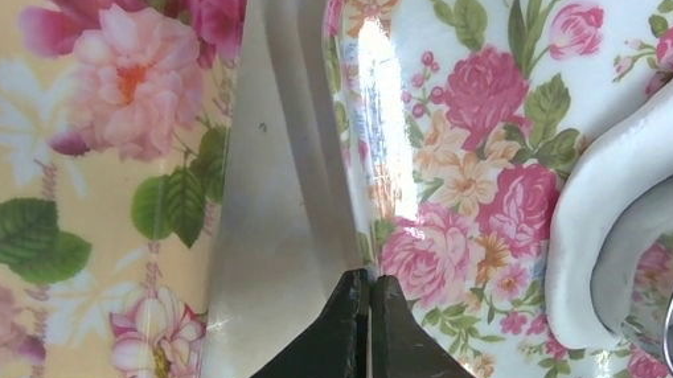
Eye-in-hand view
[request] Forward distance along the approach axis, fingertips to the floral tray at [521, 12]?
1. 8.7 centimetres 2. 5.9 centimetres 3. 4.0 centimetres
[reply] 2. 5.9 centimetres
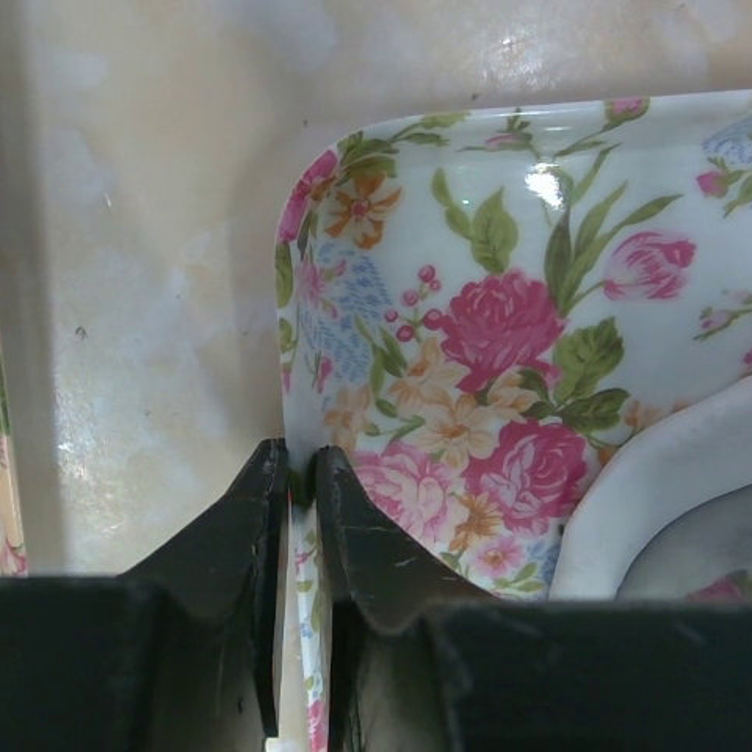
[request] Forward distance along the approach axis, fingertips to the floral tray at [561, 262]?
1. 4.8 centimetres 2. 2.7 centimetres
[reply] 2. 2.7 centimetres
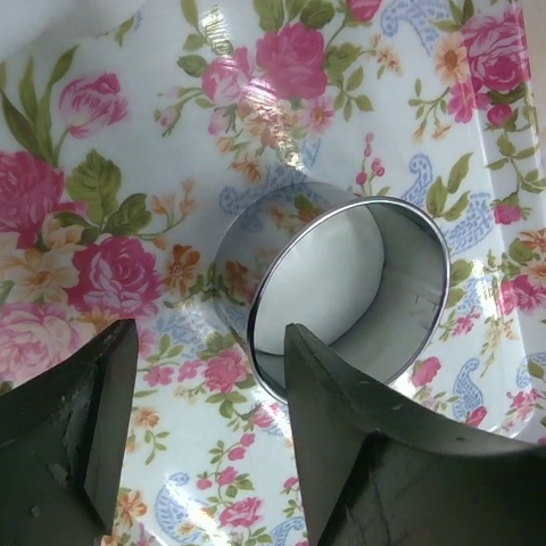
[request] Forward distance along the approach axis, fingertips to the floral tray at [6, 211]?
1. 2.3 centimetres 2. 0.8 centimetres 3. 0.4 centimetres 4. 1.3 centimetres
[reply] 1. 2.3 centimetres
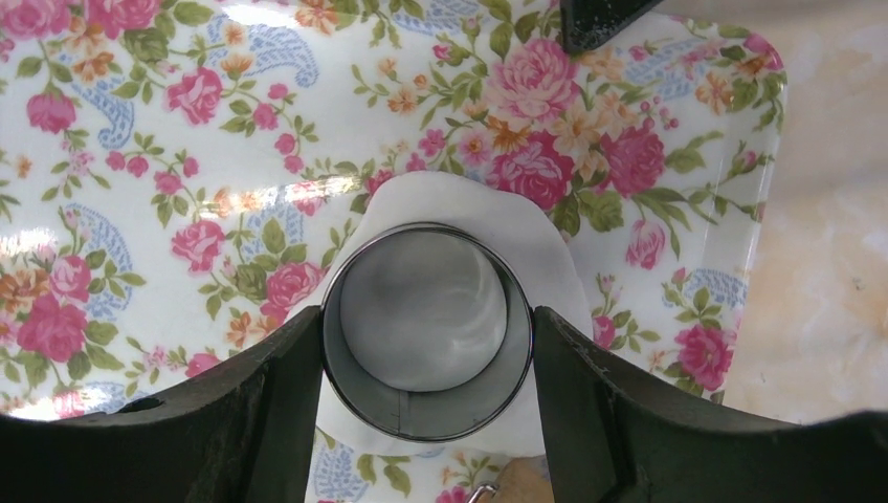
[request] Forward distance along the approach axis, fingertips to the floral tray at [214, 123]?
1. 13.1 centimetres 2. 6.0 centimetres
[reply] 2. 6.0 centimetres
